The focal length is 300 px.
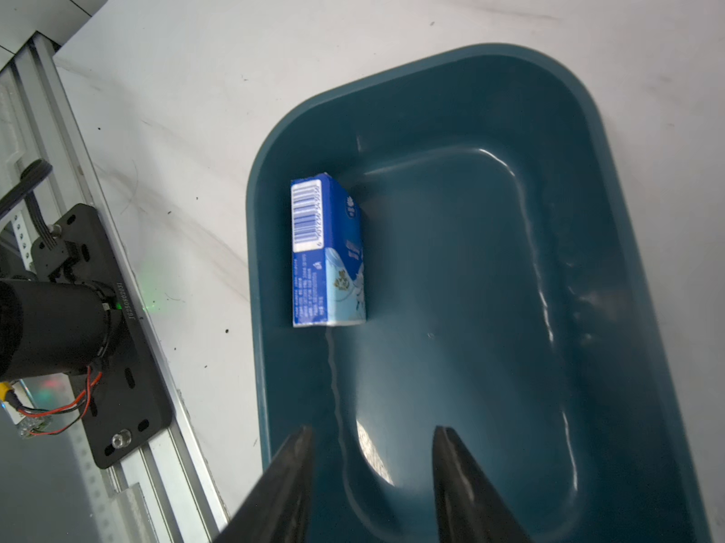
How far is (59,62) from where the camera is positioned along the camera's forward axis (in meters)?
0.321

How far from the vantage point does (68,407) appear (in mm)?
237

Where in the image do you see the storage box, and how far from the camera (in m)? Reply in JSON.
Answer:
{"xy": [609, 263], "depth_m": 0.122}

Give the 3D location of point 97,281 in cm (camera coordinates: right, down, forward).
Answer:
(-21.6, 0.8, 25.7)

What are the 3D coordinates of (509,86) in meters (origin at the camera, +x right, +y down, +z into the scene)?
(0.072, -0.085, 0.147)

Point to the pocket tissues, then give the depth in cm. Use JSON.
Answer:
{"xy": [326, 254], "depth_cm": 15.7}

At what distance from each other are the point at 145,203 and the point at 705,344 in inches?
15.39

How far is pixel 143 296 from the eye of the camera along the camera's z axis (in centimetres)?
25.6

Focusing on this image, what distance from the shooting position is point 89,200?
0.936 feet

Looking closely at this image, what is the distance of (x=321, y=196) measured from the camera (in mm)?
162

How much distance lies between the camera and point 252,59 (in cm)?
25.4

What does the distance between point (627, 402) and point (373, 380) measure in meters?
0.127

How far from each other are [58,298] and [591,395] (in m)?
0.339

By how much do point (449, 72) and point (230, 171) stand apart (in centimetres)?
18.0

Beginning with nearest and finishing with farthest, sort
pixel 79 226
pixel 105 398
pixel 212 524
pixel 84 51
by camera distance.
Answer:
pixel 212 524
pixel 105 398
pixel 79 226
pixel 84 51

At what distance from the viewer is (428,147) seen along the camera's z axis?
0.198 m

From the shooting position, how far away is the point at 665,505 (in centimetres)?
11.0

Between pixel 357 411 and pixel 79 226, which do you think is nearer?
pixel 357 411

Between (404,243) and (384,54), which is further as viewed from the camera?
(384,54)
